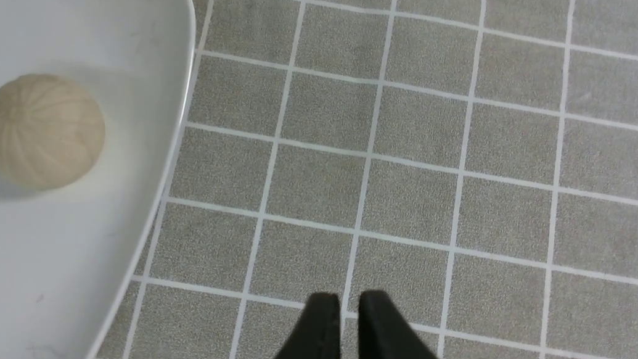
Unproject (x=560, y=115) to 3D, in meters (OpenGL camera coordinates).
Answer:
(0.128, 0.034, -0.298)

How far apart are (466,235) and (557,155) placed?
0.215 feet

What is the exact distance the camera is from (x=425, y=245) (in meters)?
0.280

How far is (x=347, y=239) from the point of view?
0.918 ft

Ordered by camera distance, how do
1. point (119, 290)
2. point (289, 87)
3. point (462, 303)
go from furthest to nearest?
1. point (289, 87)
2. point (462, 303)
3. point (119, 290)

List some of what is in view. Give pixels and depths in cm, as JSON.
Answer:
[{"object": "grey tablecloth", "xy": [410, 203], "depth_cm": 28.5}]

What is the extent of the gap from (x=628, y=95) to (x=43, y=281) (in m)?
0.312

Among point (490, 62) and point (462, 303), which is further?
point (490, 62)

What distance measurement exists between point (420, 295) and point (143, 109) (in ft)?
0.548

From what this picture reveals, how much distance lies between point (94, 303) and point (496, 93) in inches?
8.96

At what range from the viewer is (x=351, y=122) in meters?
0.295

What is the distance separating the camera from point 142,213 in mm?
265

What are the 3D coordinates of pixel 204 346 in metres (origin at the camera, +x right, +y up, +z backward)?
(-0.055, -0.080, -0.266)

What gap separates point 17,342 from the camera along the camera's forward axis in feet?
0.840

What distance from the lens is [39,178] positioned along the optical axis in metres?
0.249

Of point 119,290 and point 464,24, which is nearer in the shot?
point 119,290

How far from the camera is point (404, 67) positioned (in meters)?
0.302

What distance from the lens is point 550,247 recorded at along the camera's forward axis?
0.281 m
